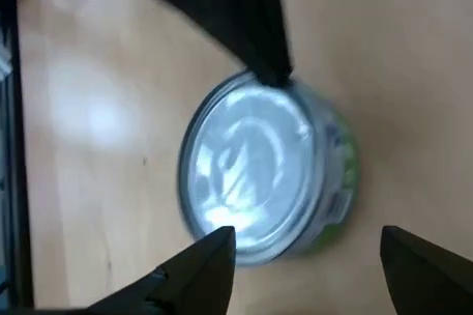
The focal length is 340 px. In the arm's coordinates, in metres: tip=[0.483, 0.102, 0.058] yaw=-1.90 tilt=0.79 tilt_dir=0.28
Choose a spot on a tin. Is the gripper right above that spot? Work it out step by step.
Tin: pixel (253, 170)
Spot straight below the gripper: (360, 254)
Gap right in the picture: about -0.031 m
Gap up in the picture: about 0.034 m
Picture right, in the arm's axes = (cos(yaw), sin(yaw)) = (cos(-1.90), sin(-1.90)) = (-0.323, -0.946)
Picture up, in the arm's axes = (-sin(yaw), cos(yaw)) = (0.946, -0.323)
Move = gap right * picture right + gap up * picture up = -0.031 * (-0.323, -0.946) + 0.034 * (0.946, -0.323) = (0.042, 0.018) m
New position = tip + move = (0.483, 0.102) + (0.042, 0.018) = (0.525, 0.120) m
Distance to move = sqrt(0.042^2 + 0.018^2) = 0.046 m
Lined up (within 0.02 m)? 0.046 >= 0.02, so no
